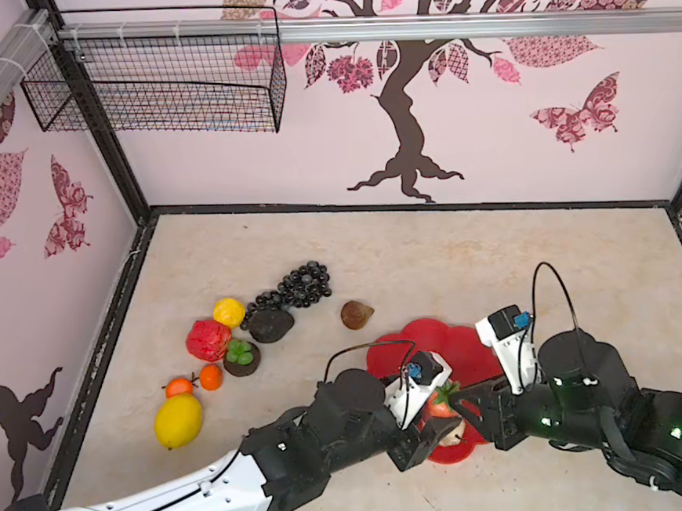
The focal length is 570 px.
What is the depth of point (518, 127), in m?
1.142
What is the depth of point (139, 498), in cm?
48.7
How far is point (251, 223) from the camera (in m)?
1.223
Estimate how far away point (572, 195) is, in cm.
124.9
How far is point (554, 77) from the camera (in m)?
1.060
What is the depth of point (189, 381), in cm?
96.2
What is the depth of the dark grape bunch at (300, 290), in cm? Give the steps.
Physical span ≈ 12.8 cm
Edges: (270, 308), (329, 272)
Span in the image = √((329 − 270)² + (308 − 272)²) = 69 px
Distance from the camera = focal length × physical span ÷ span in the image = 570 × 12.8 ÷ 69 = 105.7 cm
